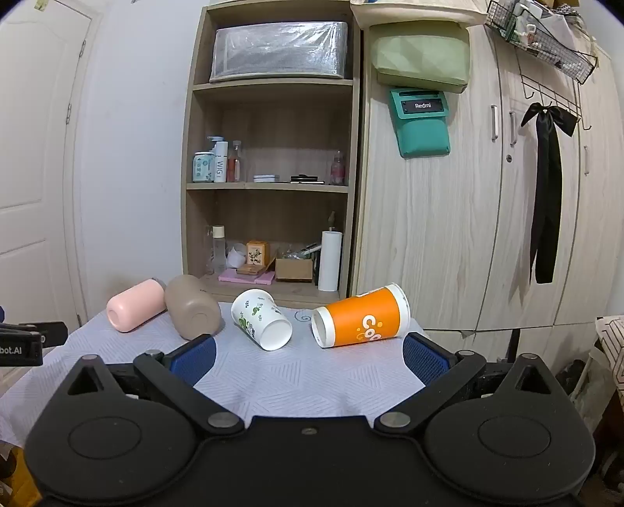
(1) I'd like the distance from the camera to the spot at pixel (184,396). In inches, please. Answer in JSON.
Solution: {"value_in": 2.5}
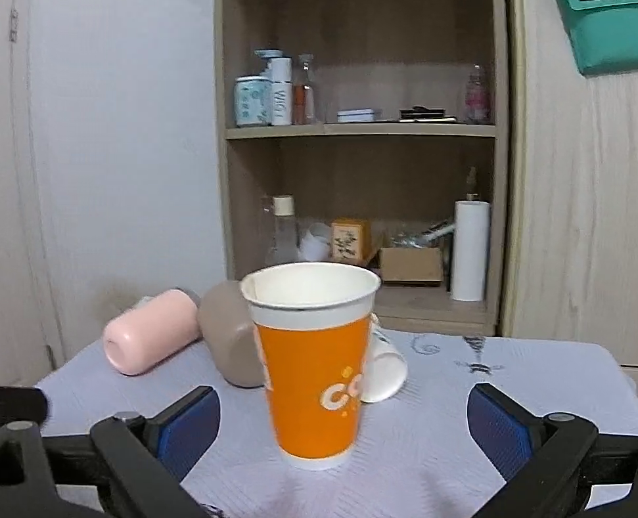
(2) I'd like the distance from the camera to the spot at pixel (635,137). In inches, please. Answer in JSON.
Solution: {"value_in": 23.1}
